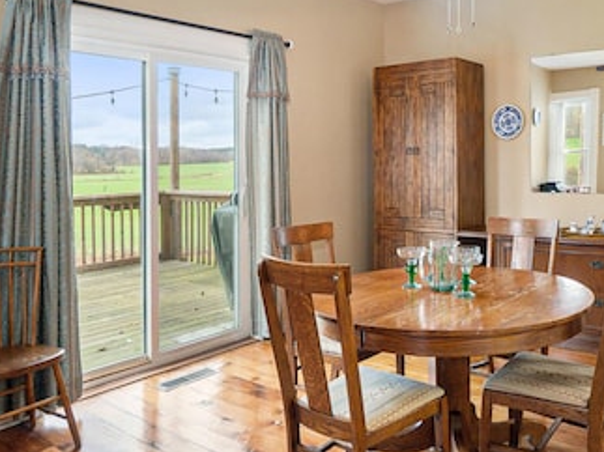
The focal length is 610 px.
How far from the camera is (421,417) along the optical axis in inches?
88.6

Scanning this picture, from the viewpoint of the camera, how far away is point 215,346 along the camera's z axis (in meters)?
4.58

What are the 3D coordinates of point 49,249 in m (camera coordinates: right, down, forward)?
(-1.26, 0.10, 3.44)

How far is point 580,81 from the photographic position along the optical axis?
4366 mm

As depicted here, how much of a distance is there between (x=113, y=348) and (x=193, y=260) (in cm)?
73

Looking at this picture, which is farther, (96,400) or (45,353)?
(96,400)

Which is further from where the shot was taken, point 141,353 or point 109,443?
point 141,353

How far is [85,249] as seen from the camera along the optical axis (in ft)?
13.3

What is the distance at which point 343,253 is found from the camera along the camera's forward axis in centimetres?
534

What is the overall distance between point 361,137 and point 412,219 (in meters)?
0.97

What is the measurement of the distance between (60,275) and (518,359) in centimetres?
238

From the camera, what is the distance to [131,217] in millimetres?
4137

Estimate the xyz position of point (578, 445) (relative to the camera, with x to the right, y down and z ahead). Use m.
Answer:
(1.29, 1.02, 2.73)

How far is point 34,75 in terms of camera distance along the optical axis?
3.36 metres

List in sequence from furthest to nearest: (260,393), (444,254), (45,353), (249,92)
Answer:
1. (249,92)
2. (260,393)
3. (45,353)
4. (444,254)

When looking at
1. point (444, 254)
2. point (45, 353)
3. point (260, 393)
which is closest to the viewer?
point (444, 254)

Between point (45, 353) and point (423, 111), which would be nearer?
point (45, 353)

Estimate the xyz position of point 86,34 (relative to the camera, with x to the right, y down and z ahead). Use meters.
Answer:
(-1.22, -1.12, 3.72)

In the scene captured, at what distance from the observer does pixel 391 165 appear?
199 inches

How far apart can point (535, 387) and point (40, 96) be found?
280 centimetres

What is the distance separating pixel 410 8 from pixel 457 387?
12.8 feet

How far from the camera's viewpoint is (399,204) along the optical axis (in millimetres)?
5031

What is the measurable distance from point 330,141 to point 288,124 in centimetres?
51
